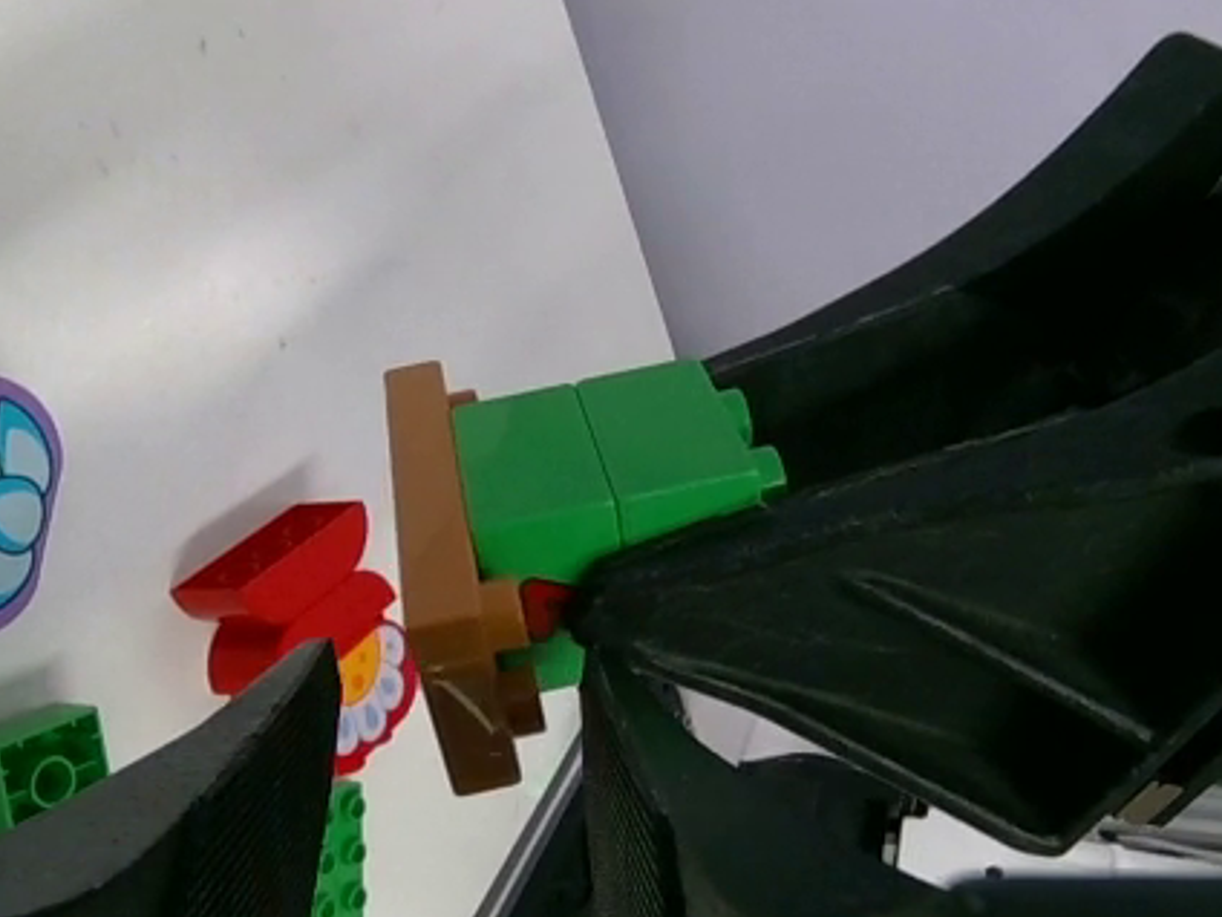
Estimate depth: the small green brick seen at column 537, row 491. A rough figure will do. Don't use digits.
Six inches.

